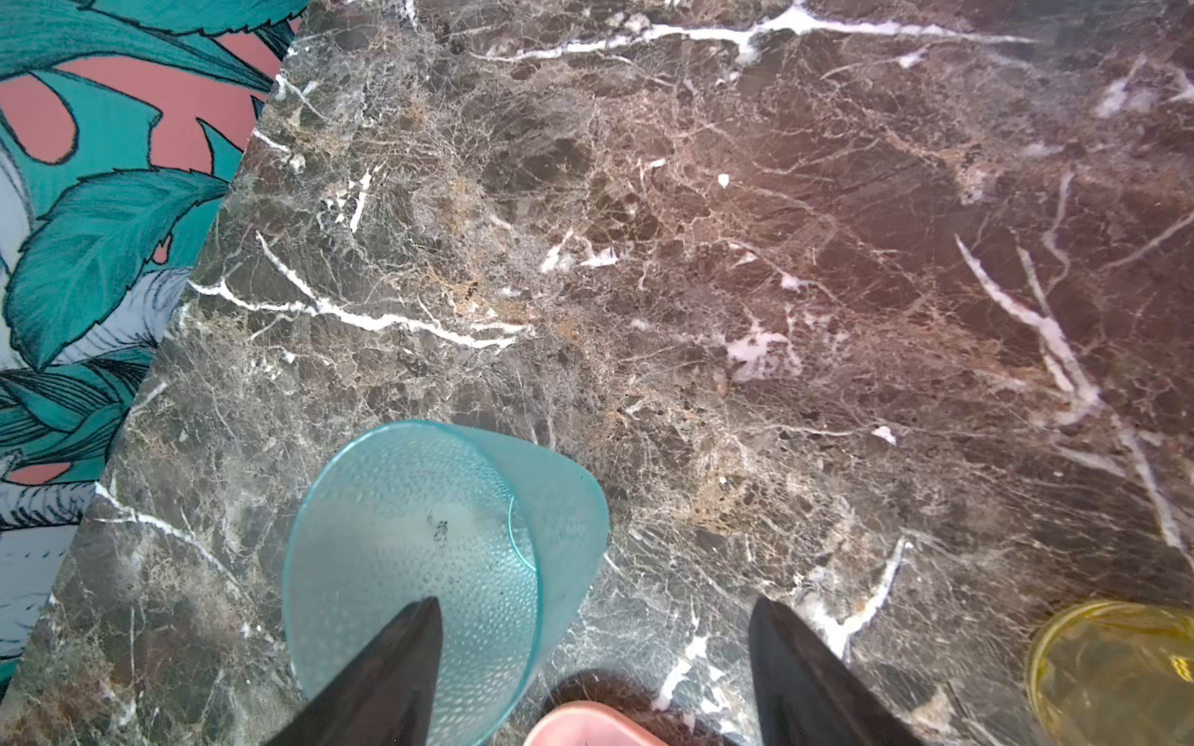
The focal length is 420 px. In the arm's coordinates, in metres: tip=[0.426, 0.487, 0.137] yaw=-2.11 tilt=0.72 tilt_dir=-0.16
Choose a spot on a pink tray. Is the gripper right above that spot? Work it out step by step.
Pink tray: pixel (574, 716)
Spot straight below the gripper: (661, 546)
Gap right in the picture ≈ -0.041 m
Gap up in the picture ≈ -0.069 m
Picture right, in the arm's axes = (cos(yaw), sin(yaw)) = (cos(-2.11), sin(-2.11)) = (-0.513, -0.858)
Picture up, in the arm's axes = (-sin(yaw), cos(yaw)) = (0.858, -0.513)
Move = gap right × picture right + gap up × picture up = -0.041 × (-0.513, -0.858) + (-0.069) × (0.858, -0.513) = (-0.038, 0.071) m
Goal = tip + move = (0.426, 0.487) + (-0.038, 0.071) = (0.388, 0.558) m
Length of the move = √((-0.038)² + 0.071²) = 0.081 m
Lined up (within 0.02 m)? 0.081 ≥ 0.02, so no
